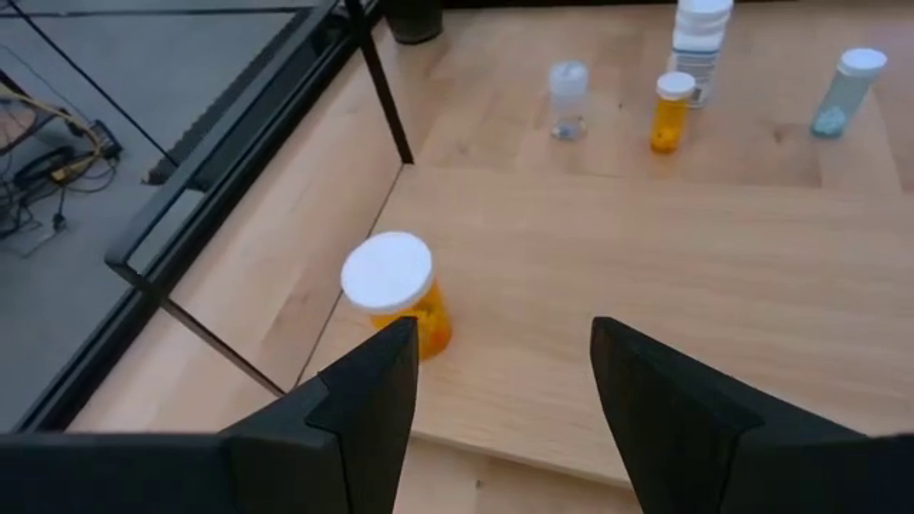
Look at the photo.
Horizontal move in the image needed to bring the white cap at 386,277 to the bottle at 861,63: right.
the depth move for the bottle at 861,63 to reach the white cap at 386,277, relative to the camera, is closer
the on-screen vertical direction for getting the white cap at 386,277 to the bottle at 861,63 is up
